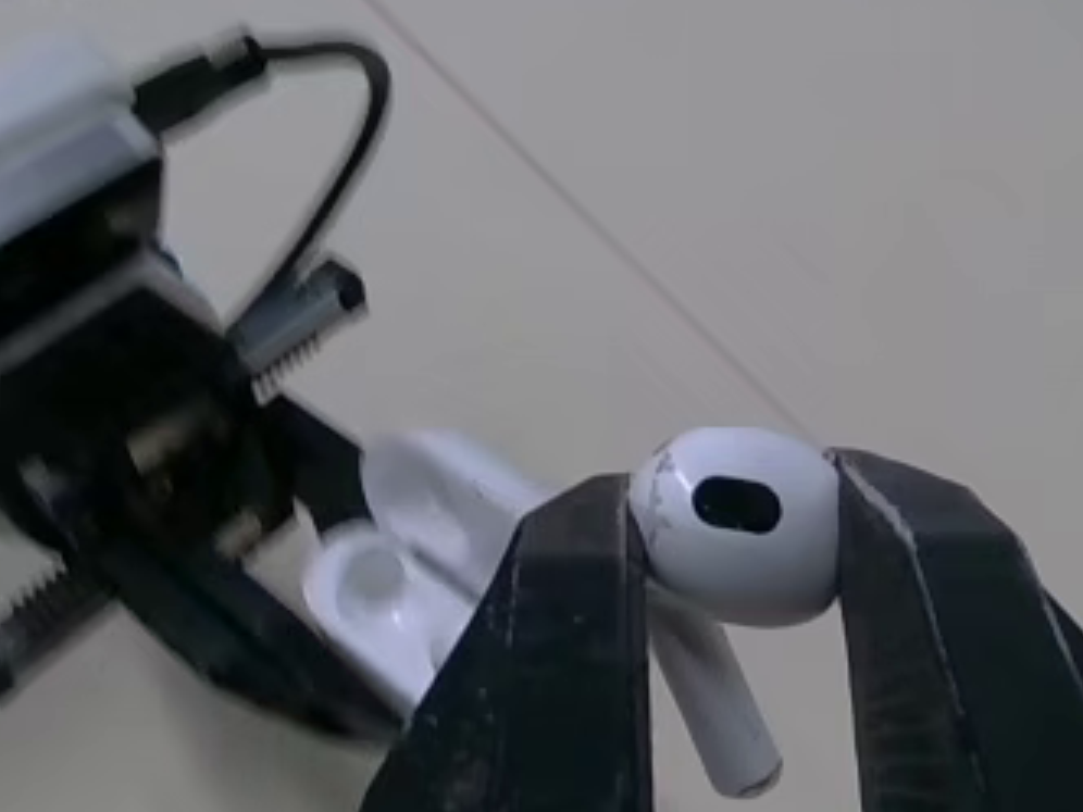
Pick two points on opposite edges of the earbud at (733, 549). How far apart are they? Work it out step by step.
True span ≈ 1.5 cm
Edge pixels: (733, 428), (733, 621)
Apparent span = 621 - 428 = 193 px
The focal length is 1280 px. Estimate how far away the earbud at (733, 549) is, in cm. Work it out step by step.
Distance = focal length × true span / apparent span = 1280 × 1.5 / 193 = 9.9 cm
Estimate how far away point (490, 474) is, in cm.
21.4
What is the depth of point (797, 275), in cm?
49.4
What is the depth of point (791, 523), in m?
0.095
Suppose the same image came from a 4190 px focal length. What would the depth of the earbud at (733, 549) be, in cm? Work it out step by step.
Distance = focal length × true span / apparent span = 4190 × 1.5 / 193 = 32.6 cm
